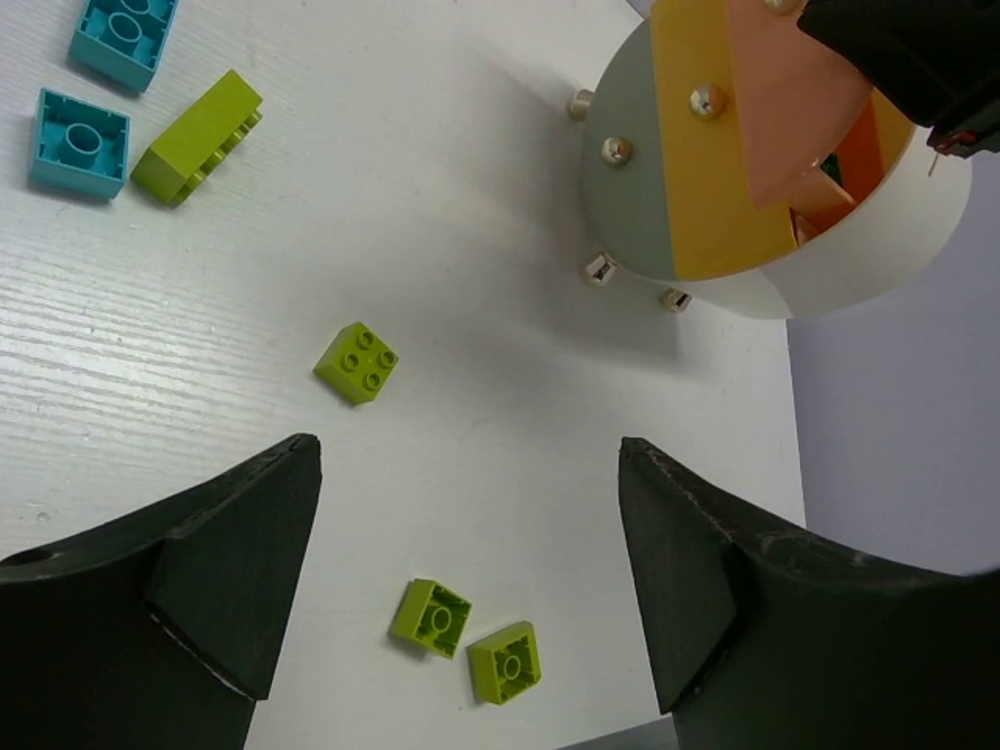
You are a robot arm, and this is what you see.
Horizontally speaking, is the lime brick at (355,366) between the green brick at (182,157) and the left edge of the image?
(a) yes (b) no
b
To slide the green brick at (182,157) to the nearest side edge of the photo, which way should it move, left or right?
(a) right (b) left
b
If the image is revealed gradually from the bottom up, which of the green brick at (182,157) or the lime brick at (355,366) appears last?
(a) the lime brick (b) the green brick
b
